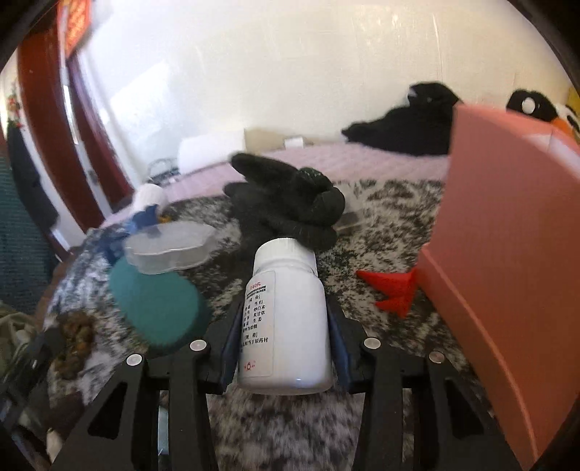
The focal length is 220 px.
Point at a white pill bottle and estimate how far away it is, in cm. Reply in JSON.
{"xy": [285, 349], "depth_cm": 7.9}
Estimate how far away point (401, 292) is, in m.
0.13
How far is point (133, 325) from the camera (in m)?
0.15
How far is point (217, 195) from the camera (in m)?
0.33
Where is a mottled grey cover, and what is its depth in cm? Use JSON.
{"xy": [258, 432], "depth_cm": 10.3}
